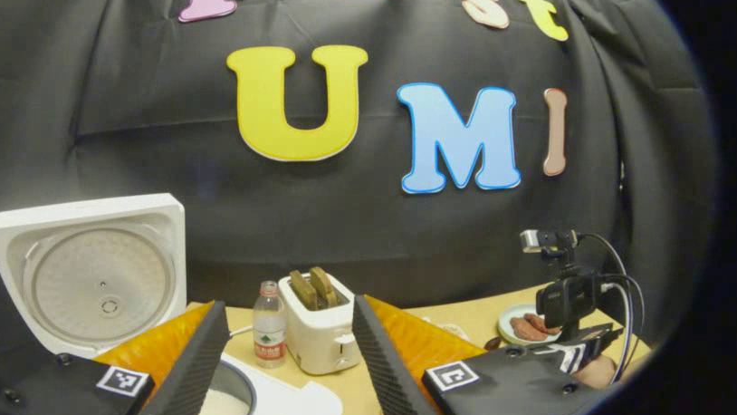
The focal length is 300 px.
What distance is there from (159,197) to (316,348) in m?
0.416

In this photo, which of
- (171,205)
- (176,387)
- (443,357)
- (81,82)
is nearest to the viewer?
(176,387)

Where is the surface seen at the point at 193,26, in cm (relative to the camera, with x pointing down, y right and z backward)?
(-57.7, -45.2, -54.2)

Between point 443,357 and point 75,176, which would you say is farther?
point 75,176

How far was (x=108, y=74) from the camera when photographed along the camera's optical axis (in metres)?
0.490

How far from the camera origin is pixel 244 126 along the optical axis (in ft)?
2.060

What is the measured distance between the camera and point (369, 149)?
71.7cm

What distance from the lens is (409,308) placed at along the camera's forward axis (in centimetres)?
83.5

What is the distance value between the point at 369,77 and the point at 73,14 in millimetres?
968

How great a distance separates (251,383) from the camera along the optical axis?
305 millimetres

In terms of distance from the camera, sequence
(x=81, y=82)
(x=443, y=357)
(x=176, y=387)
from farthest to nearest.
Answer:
(x=81, y=82) → (x=443, y=357) → (x=176, y=387)

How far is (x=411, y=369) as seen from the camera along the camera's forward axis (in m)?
0.088

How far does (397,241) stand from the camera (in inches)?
30.59

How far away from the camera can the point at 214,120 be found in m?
0.608

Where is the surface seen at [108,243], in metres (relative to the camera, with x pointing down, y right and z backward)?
(0.057, -0.282, -0.223)

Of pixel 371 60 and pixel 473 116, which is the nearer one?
pixel 371 60

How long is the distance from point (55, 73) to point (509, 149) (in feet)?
4.410

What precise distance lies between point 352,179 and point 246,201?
0.896ft

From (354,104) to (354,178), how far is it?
0.690 feet

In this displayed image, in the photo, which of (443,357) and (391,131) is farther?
(391,131)

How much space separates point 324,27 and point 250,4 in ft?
0.781

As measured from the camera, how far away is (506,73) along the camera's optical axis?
752mm

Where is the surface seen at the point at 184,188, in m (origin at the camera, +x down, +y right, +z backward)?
(-0.049, -0.460, -0.619)
